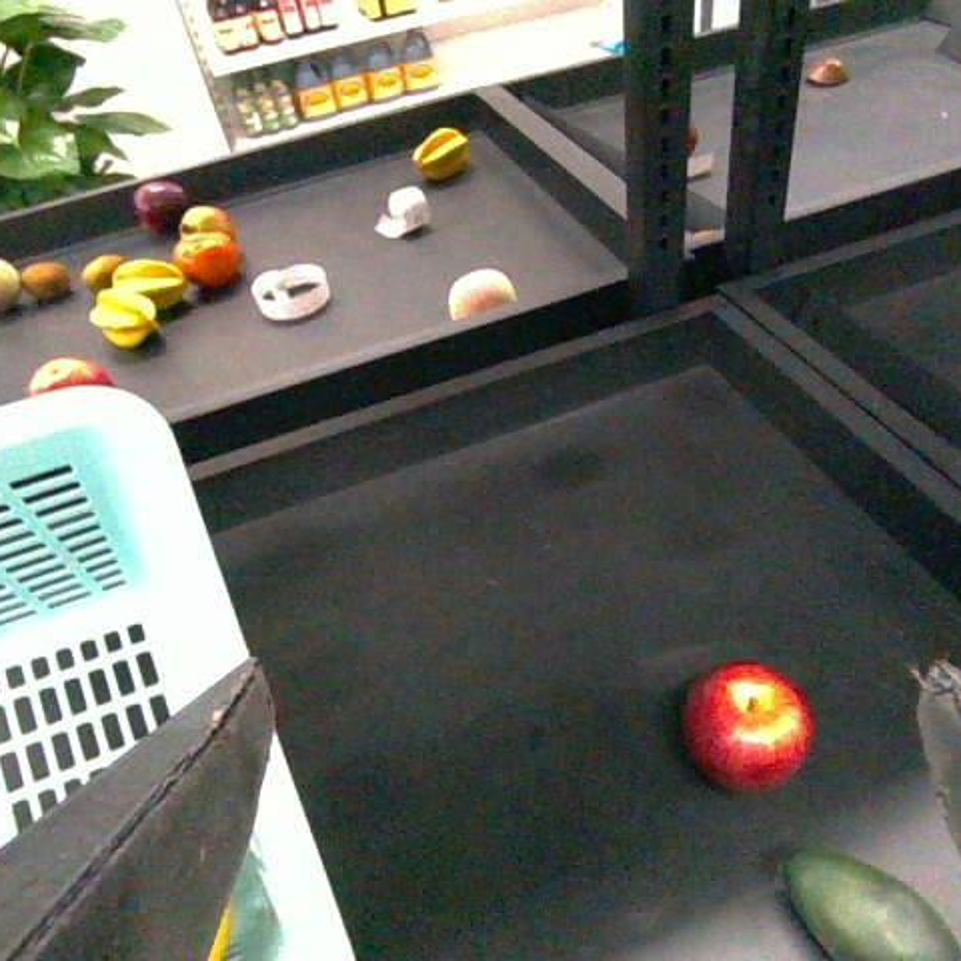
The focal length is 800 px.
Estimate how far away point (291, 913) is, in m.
0.250
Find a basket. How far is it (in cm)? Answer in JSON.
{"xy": [43, 583], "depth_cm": 40.2}
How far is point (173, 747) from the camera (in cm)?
8.0
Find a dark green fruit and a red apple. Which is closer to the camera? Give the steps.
Dark green fruit: pixel (865, 903), depth: about 43.2 cm
Red apple: pixel (747, 725), depth: about 49.4 cm
Depths: 43.2 < 49.4
Closer: dark green fruit
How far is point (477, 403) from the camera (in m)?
0.780
